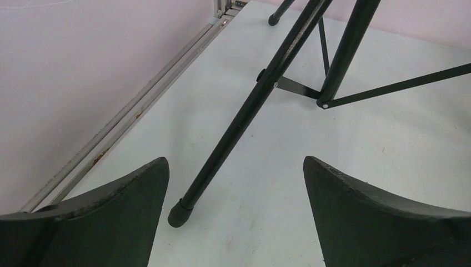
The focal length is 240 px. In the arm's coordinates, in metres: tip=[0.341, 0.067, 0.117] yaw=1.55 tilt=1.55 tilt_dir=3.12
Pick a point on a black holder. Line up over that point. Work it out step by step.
Black holder: pixel (270, 80)
Spot straight below the gripper: (233, 221)
Offset right in the picture ≈ 0.026 m
Offset up in the picture ≈ 0.061 m
Picture right, in the arm's axes = (cos(yaw), sin(yaw)) = (cos(1.55), sin(1.55)) = (0.021, 1.000)
Picture up, in the arm's axes = (-sin(yaw), cos(yaw)) = (-1.000, 0.021)
Move = offset right × picture right + offset up × picture up = 0.026 × (0.021, 1.000) + 0.061 × (-1.000, 0.021) = (-0.060, 0.027) m
Goal = tip + move = (0.341, 0.067) + (-0.060, 0.027) = (0.281, 0.094) m
Length of the move = √((-0.060)² + 0.027²) = 0.066 m
Lined up before moving (within 0.02 m)? 0.066 ≥ 0.02, so no
